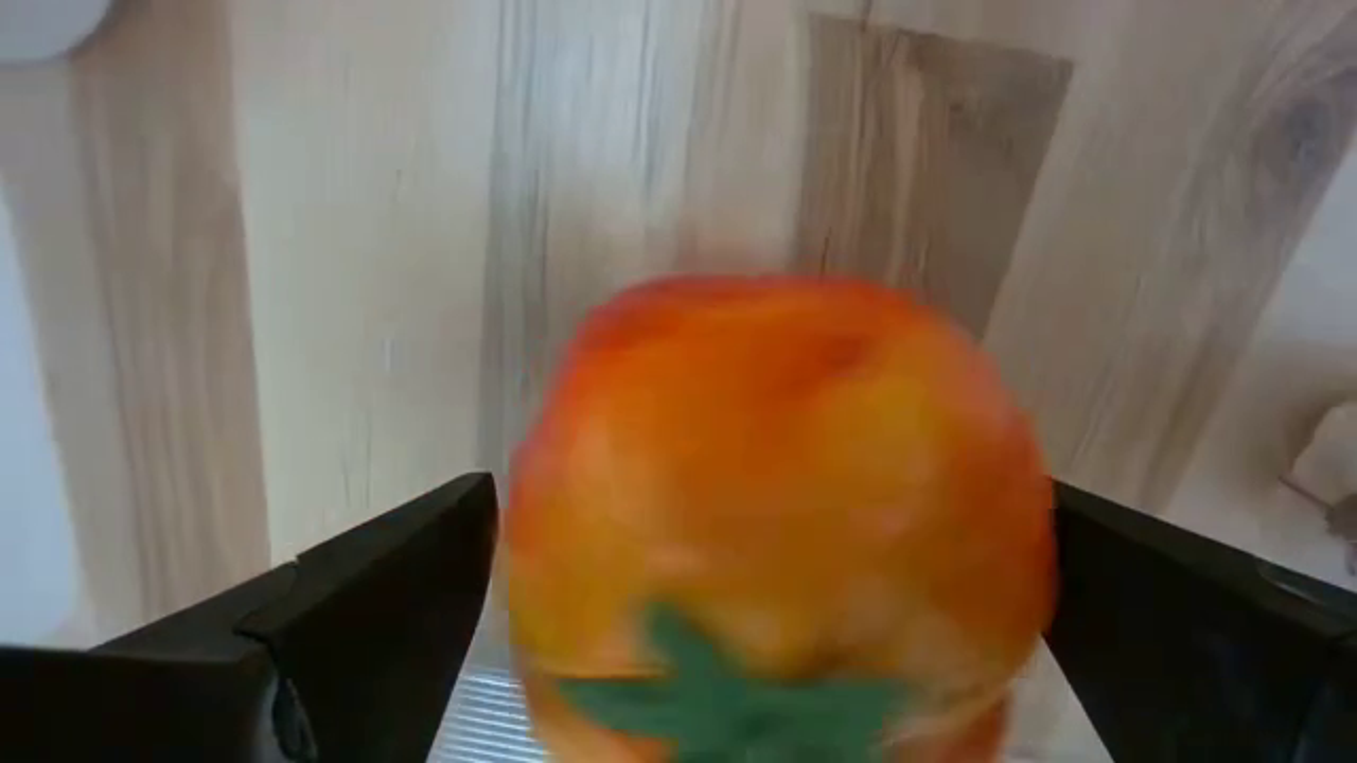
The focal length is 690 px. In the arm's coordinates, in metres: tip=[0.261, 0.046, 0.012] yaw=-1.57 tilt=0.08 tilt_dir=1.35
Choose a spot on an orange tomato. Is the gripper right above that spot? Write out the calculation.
Orange tomato: pixel (781, 511)
Where the gripper would land: (748, 508)
Gap right in the image: about 0.003 m
Gap up in the image: about 0.017 m
Image right, in the arm's axes = (cos(yaw), sin(yaw)) = (cos(-1.57), sin(-1.57)) = (0.001, -1.000)
Image up, in the arm's axes = (-sin(yaw), cos(yaw)) = (1.000, 0.001)
Move = gap right * image right + gap up * image up = 0.003 * (0.001, -1.000) + 0.017 * (1.000, 0.001) = (0.017, -0.003) m
Goal = tip + move = (0.261, 0.046) + (0.017, -0.003) = (0.278, 0.043) m
Distance to move = sqrt(0.017^2 + (-0.003)^2) = 0.017 m
Lined up (within 0.02 m)? 0.017 < 0.02, so yes
